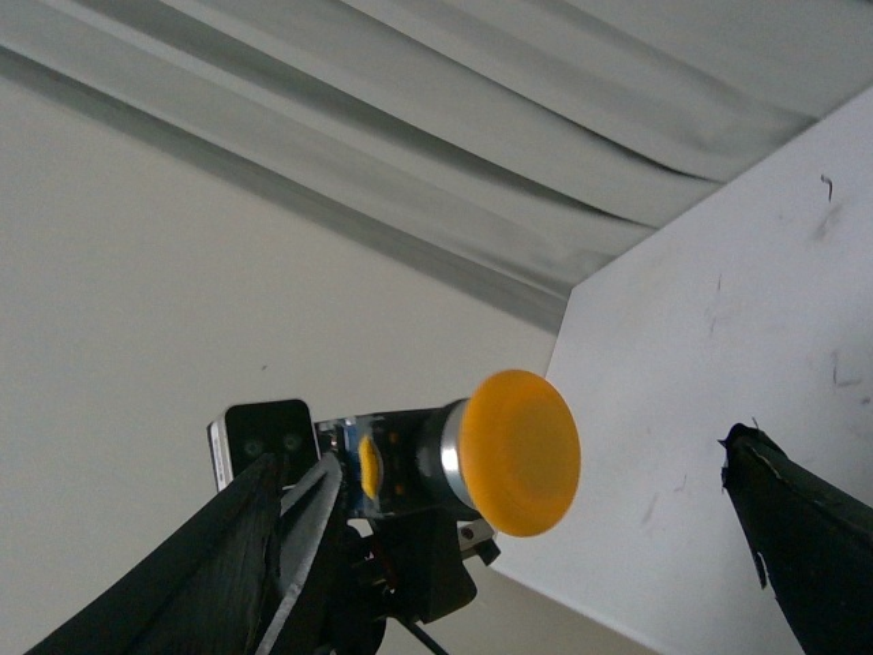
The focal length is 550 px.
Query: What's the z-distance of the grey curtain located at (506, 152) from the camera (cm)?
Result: 64
